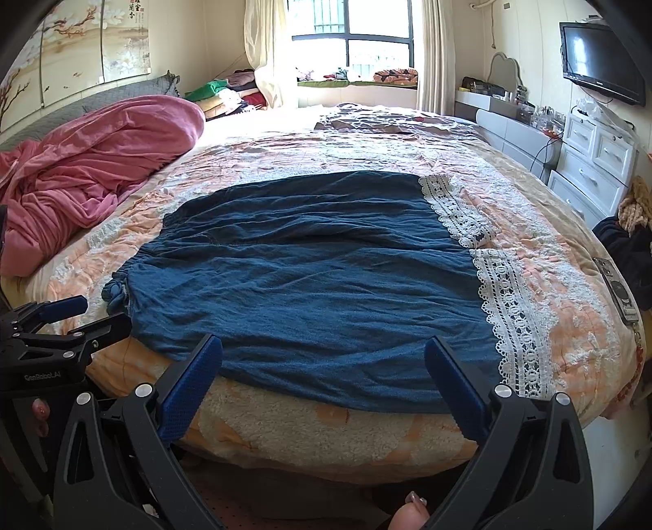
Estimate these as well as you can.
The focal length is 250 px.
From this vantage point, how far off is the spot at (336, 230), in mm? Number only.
301
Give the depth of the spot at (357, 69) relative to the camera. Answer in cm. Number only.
229.6
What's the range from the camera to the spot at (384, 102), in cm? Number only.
238.3
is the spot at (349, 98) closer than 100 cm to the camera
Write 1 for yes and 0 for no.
0
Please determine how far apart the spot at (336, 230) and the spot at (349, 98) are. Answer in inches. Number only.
112.9
